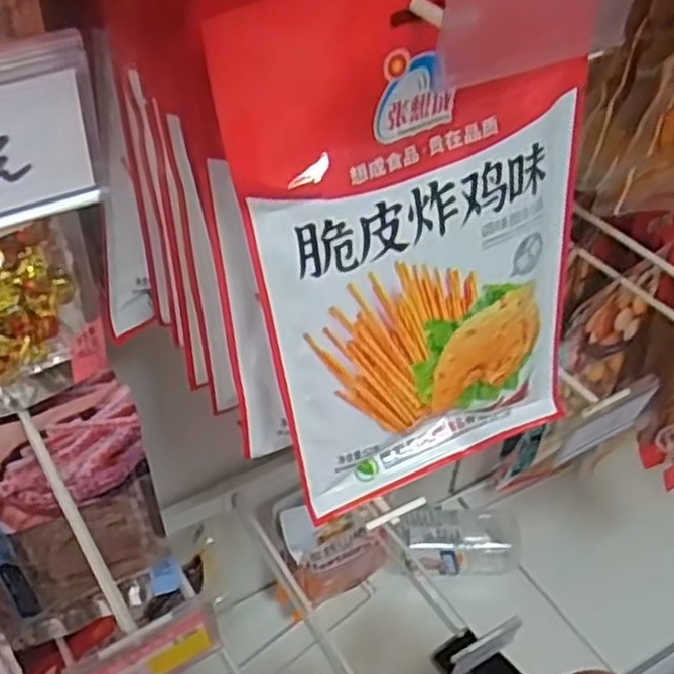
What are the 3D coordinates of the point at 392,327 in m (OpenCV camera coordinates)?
(0.026, -0.004, 0.381)

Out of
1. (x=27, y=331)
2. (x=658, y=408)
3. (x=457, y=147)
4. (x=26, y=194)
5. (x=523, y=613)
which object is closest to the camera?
(x=26, y=194)

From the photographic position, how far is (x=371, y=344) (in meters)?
0.38

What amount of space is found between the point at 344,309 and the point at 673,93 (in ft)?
1.00

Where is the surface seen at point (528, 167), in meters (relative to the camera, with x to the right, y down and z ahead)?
(0.086, -0.076, 0.375)

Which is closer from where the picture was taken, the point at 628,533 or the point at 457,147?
the point at 457,147

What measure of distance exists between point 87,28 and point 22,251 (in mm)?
121

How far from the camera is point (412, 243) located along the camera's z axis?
0.36m

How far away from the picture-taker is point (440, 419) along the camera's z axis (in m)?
0.44

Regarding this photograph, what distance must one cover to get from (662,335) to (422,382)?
0.47 meters

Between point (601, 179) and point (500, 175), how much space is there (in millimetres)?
276

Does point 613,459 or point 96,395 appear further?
point 613,459

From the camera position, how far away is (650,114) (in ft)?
1.80

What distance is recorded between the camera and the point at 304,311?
0.36 meters

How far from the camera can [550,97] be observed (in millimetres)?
363

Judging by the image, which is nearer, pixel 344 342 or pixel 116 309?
pixel 344 342

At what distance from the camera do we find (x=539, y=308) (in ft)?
1.42

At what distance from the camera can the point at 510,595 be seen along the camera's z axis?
3.953 ft

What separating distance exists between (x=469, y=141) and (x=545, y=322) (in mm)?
131

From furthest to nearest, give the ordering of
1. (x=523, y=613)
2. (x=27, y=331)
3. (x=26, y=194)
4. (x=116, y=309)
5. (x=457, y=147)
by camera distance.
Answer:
(x=523, y=613) → (x=116, y=309) → (x=27, y=331) → (x=457, y=147) → (x=26, y=194)

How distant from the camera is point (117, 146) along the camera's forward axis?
0.46 m

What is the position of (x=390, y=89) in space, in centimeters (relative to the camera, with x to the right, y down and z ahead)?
(2.1, -9.8, 32.9)

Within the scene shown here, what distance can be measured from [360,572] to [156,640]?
2.240ft
